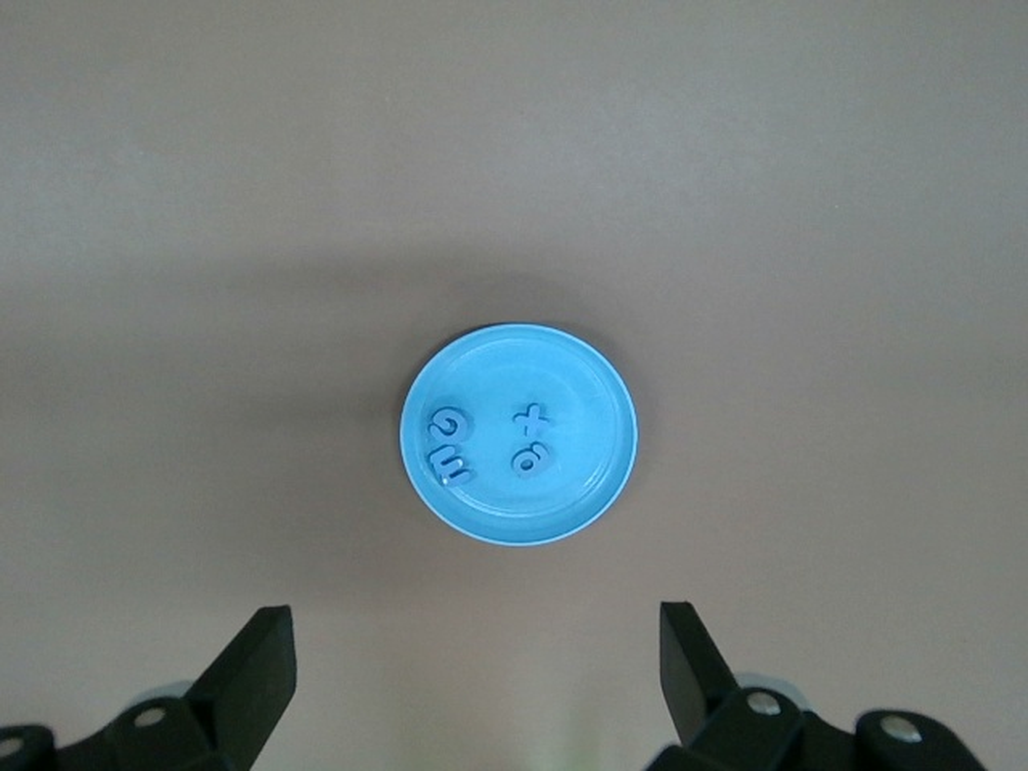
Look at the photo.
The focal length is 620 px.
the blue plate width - 197 mm
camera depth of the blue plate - 539 mm
